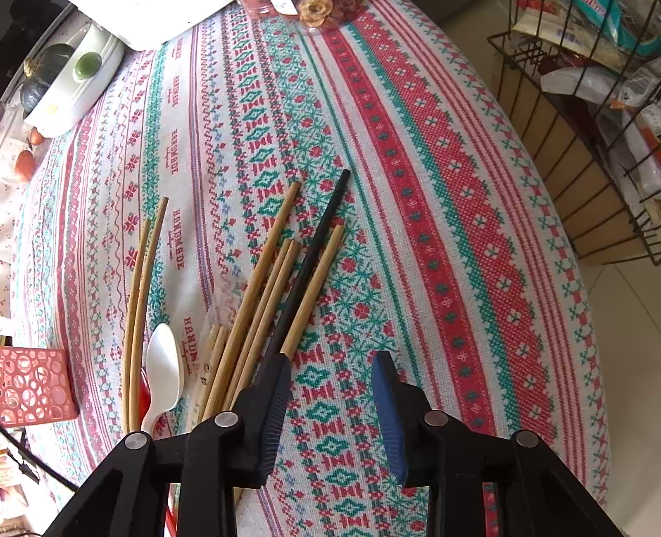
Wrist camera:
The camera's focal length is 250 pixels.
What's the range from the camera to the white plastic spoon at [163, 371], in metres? about 0.149 metres
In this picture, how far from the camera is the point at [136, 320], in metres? about 0.154 metres
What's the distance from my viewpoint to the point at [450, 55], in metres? about 0.143 metres
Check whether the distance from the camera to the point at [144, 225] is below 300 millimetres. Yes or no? yes
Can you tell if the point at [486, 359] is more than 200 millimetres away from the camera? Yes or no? no
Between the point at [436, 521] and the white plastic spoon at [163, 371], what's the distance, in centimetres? about 15.8 centimetres
